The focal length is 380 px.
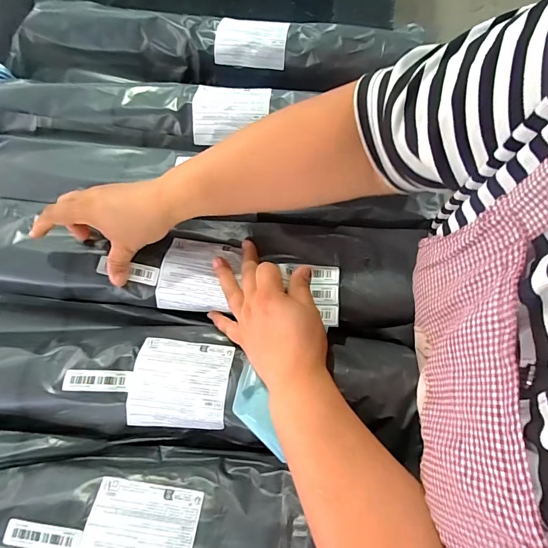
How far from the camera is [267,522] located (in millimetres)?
374

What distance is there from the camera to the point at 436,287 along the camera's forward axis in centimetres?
30.3

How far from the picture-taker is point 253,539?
366 millimetres

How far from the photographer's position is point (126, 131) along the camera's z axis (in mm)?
513

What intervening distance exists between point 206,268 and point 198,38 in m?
0.345

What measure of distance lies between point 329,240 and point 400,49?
30.1cm

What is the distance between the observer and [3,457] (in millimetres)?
404

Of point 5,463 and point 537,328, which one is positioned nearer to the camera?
point 537,328

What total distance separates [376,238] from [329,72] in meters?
0.267

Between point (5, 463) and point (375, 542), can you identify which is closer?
point (375, 542)

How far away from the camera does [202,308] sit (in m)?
0.450

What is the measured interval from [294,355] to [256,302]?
6.9 centimetres

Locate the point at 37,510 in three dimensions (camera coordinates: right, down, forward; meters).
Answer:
(-0.219, 0.218, 0.384)

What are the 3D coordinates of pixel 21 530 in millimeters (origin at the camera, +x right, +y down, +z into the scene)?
(-228, 231, 376)

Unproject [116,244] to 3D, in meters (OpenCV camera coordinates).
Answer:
(-0.165, -0.033, 0.408)

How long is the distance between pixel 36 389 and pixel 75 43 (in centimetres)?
49.1

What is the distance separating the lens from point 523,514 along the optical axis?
195 mm

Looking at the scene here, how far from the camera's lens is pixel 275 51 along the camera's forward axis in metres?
0.522

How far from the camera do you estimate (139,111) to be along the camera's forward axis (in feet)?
1.657

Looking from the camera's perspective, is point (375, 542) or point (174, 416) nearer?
point (375, 542)

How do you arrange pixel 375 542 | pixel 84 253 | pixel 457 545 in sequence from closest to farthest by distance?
1. pixel 457 545
2. pixel 375 542
3. pixel 84 253

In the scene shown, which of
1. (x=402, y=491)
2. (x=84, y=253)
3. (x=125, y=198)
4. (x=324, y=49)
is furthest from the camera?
(x=324, y=49)

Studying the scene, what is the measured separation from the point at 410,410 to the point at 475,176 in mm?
236
